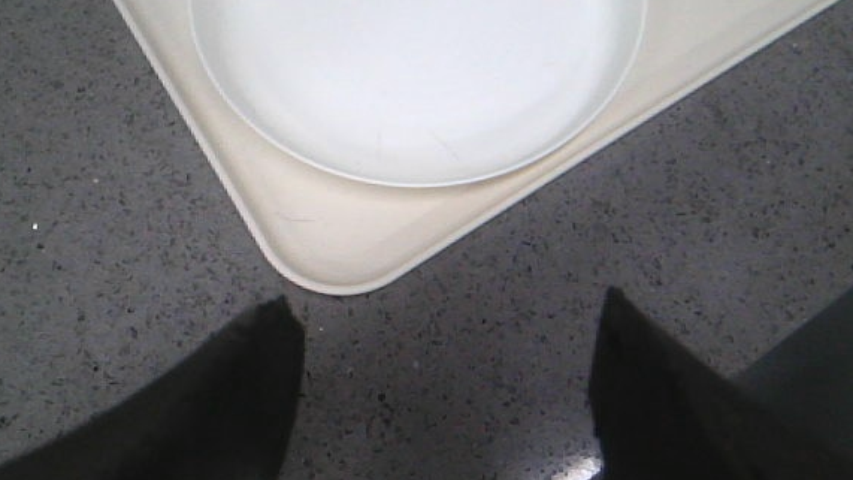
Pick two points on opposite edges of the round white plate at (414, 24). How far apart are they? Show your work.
Real span ≈ 18.0 cm
Edge pixels: (193, 25), (641, 25)
Apparent span = 641 - 193 = 448 px
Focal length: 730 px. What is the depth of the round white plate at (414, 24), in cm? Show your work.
Distance from the camera = focal length · real span / apparent span = 730 · 18.0 / 448 = 29.3 cm
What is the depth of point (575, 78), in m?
0.303
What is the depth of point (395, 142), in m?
0.291
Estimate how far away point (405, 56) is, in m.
0.306
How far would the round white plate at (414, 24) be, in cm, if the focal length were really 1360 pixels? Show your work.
Distance from the camera = focal length · real span / apparent span = 1360 · 18.0 / 448 = 54.6 cm
